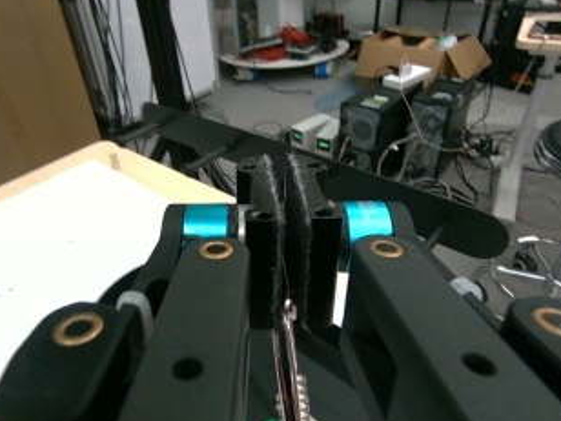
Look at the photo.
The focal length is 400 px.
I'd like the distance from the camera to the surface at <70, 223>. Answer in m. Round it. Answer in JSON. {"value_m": 0.5}
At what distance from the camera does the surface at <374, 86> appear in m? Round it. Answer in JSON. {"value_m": 1.6}
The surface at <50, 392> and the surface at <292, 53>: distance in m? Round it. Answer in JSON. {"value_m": 2.9}
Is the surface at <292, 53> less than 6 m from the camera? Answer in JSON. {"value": true}
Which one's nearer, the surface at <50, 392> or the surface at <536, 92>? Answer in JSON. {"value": "surface at <50, 392>"}
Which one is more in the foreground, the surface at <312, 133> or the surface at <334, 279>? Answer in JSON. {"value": "surface at <334, 279>"}
